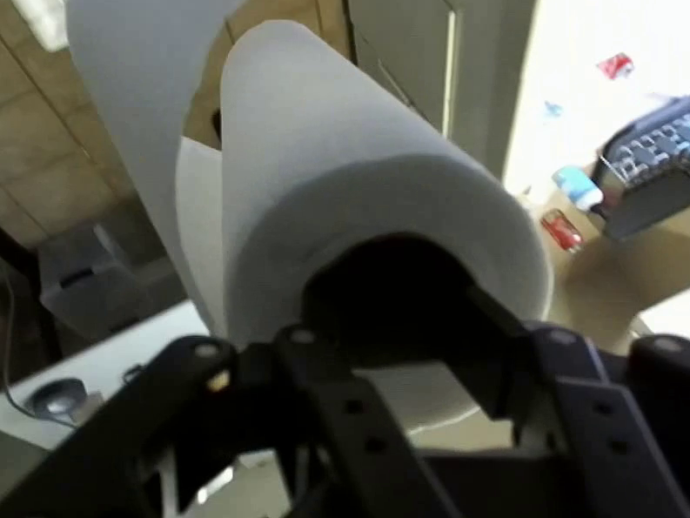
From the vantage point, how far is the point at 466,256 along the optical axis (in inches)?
6.64

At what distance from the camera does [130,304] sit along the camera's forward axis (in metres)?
2.499

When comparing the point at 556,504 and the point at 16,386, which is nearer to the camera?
the point at 556,504

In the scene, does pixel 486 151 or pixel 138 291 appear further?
pixel 138 291

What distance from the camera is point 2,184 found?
2.020m

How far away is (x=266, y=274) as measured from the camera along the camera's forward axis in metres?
0.160

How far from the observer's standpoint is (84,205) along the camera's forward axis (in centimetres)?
229.5

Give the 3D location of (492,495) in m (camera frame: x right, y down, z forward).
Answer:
(0.021, 0.034, 0.095)

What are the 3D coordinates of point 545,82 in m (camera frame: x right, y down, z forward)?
(0.418, -0.375, 1.401)

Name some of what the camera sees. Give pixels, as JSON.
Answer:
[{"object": "roll", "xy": [308, 127]}]

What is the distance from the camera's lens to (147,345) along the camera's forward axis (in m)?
1.893

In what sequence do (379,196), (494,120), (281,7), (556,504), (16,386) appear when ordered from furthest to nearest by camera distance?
1. (281,7)
2. (16,386)
3. (494,120)
4. (379,196)
5. (556,504)

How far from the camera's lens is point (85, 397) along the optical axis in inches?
77.00

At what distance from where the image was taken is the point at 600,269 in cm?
260.1

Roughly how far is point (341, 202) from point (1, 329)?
2520 millimetres

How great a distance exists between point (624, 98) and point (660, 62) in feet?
0.351

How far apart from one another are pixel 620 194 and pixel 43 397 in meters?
1.712

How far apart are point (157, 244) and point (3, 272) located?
24.94 inches
